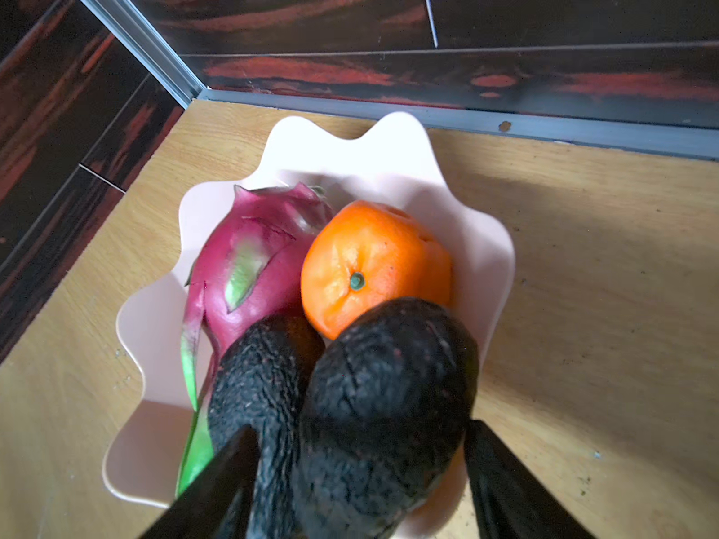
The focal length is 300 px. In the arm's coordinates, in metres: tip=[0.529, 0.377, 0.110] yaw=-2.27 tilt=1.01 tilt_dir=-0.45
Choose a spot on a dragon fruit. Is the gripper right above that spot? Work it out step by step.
Dragon fruit: pixel (245, 274)
Going straight down, the gripper lands at: (353, 439)
Offset right in the image ≈ -0.062 m
Offset up in the image ≈ 0.068 m
Image right, in the arm's axes = (cos(yaw), sin(yaw)) = (cos(-2.27), sin(-2.27)) = (-0.644, -0.765)
Image up, in the arm's axes = (-sin(yaw), cos(yaw)) = (0.765, -0.644)
Move = offset right × image right + offset up × image up = -0.062 × (-0.644, -0.765) + 0.068 × (0.765, -0.644) = (0.092, 0.004) m
Goal = tip + move = (0.529, 0.377) + (0.092, 0.004) = (0.621, 0.381) m
Distance to move = √(0.092² + 0.004²) = 0.092 m
Lined up (within 0.02 m)? 0.092 ≥ 0.02, so no
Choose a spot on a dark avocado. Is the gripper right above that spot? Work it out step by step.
Dark avocado: pixel (392, 390)
Going straight down, the gripper lands at: (353, 439)
Offset right in the image ≈ 0.016 m
Offset up in the image ≈ 0.012 m
Image right, in the arm's axes = (cos(yaw), sin(yaw)) = (cos(-2.27), sin(-2.27)) = (-0.644, -0.765)
Image up, in the arm's axes = (-sin(yaw), cos(yaw)) = (0.765, -0.644)
Move = offset right × image right + offset up × image up = 0.016 × (-0.644, -0.765) + 0.012 × (0.765, -0.644) = (-0.001, -0.020) m
Goal = tip + move = (0.529, 0.377) + (-0.001, -0.020) = (0.528, 0.357) m
Distance to move = √((-0.001)² + (-0.020)²) = 0.02002 m
Lined up (within 0.02 m)? 0.02002 ≥ 0.02, so no
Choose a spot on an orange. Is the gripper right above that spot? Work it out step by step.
Orange: pixel (377, 259)
Going straight down, the gripper lands at: (353, 439)
Offset right in the image ≈ 0.009 m
Offset up in the image ≈ 0.061 m
Image right, in the arm's axes = (cos(yaw), sin(yaw)) = (cos(-2.27), sin(-2.27)) = (-0.644, -0.765)
Image up, in the arm's axes = (-sin(yaw), cos(yaw)) = (0.765, -0.644)
Move = offset right × image right + offset up × image up = 0.009 × (-0.644, -0.765) + 0.061 × (0.765, -0.644) = (0.041, -0.046) m
Goal = tip + move = (0.529, 0.377) + (0.041, -0.046) = (0.570, 0.331) m
Distance to move = √(0.041² + (-0.046)²) = 0.062 m
Lined up (within 0.02 m)? 0.062 ≥ 0.02, so no
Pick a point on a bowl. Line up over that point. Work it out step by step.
Bowl: pixel (383, 167)
Going straight down, the gripper lands at: (353, 439)
Offset right in the image ≈ 0.004 m
Offset up in the image ≈ 0.147 m
Image right, in the arm's axes = (cos(yaw), sin(yaw)) = (cos(-2.27), sin(-2.27)) = (-0.644, -0.765)
Image up, in the arm's axes = (-sin(yaw), cos(yaw)) = (0.765, -0.644)
Move = offset right × image right + offset up × image up = 0.004 × (-0.644, -0.765) + 0.147 × (0.765, -0.644) = (0.110, -0.098) m
Goal = tip + move = (0.529, 0.377) + (0.110, -0.098) = (0.639, 0.279) m
Distance to move = √(0.110² + (-0.098)²) = 0.147 m
Lined up before the move (within 0.02 m)? 0.147 ≥ 0.02, so no
